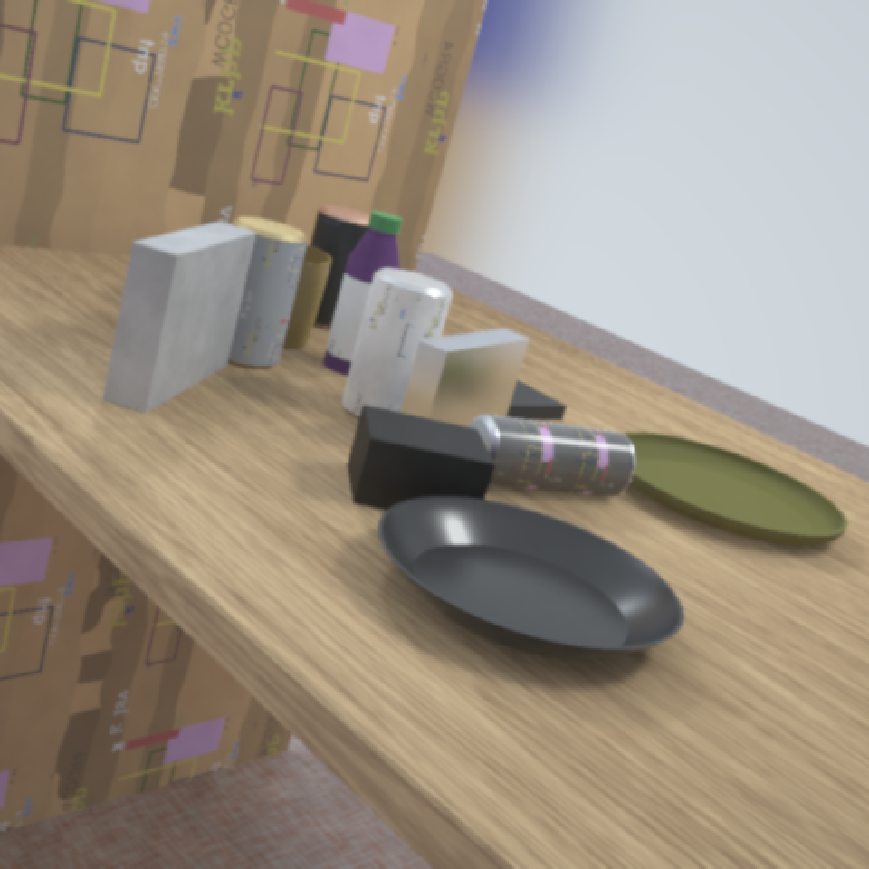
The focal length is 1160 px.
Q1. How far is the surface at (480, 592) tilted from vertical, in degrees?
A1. 90

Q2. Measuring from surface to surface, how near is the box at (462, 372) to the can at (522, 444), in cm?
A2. 2.2

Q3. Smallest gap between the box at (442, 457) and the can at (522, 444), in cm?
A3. 1.5

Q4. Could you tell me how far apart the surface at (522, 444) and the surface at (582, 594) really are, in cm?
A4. 16.9

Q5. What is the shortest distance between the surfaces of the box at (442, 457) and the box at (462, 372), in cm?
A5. 4.3

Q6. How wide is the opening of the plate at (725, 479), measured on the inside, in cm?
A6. 20.6

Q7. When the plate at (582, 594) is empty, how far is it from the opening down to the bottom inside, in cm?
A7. 2.2

